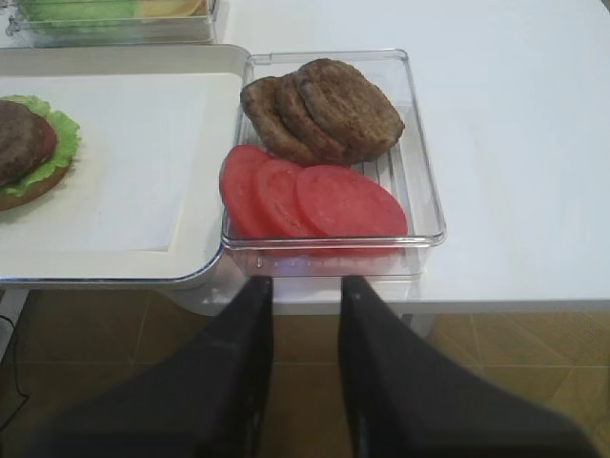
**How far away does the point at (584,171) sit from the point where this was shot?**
Its depth is about 36 cm.

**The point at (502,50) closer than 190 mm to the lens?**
No

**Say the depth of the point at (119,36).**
Around 45 cm.

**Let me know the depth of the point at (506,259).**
The depth is 32 cm.

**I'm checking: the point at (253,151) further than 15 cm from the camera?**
Yes

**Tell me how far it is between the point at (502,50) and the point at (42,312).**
My estimate is 122 cm.

